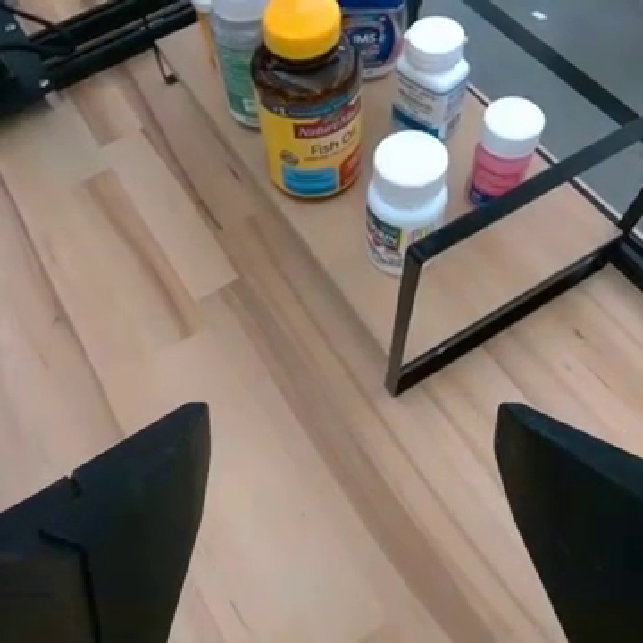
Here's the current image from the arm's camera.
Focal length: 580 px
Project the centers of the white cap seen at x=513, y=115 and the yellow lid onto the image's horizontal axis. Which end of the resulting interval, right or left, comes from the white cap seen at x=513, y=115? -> right
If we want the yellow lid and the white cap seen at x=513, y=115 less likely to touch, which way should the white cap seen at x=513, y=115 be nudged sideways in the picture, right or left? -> right
